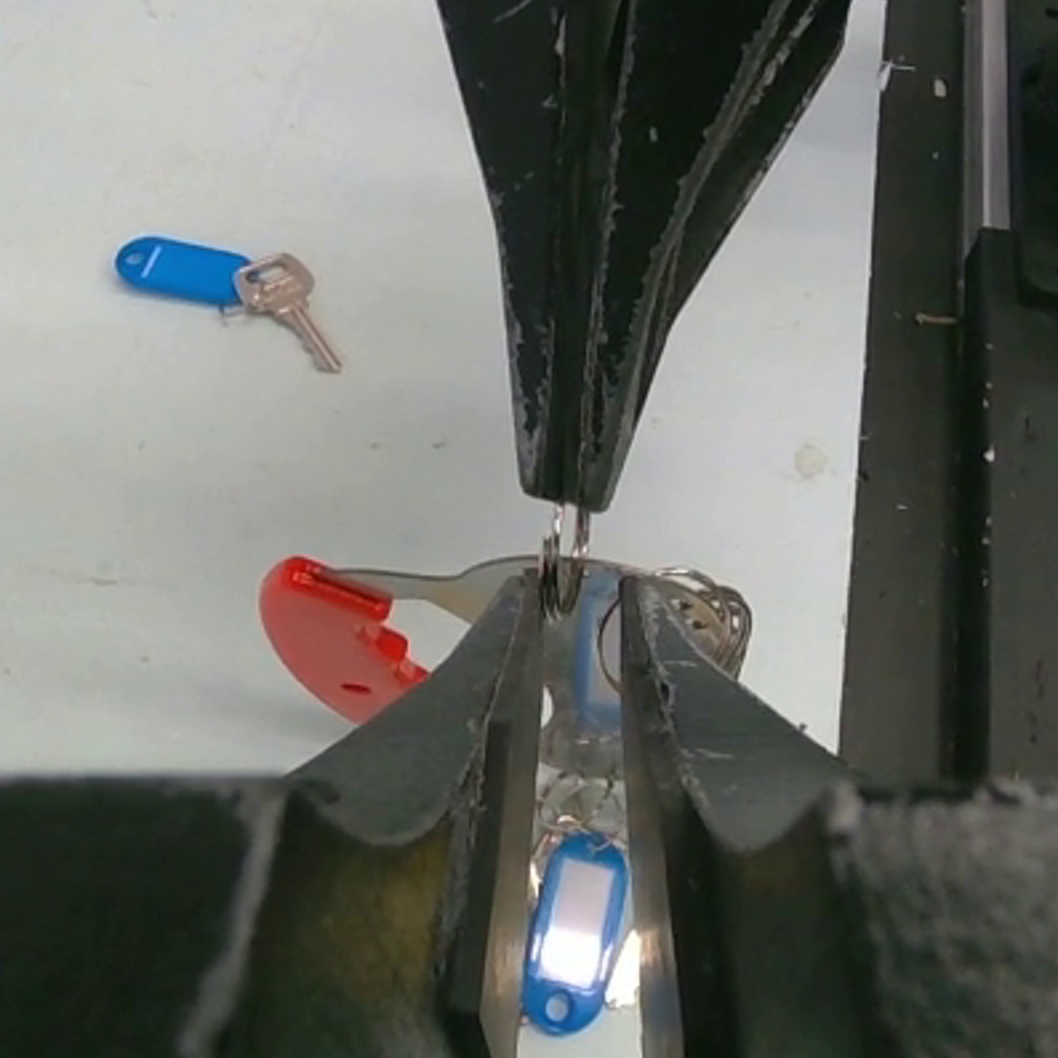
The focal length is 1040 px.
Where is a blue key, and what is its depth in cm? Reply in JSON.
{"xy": [163, 267], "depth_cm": 35.4}
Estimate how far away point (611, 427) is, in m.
0.131
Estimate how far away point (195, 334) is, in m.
0.350
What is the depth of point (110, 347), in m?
0.345
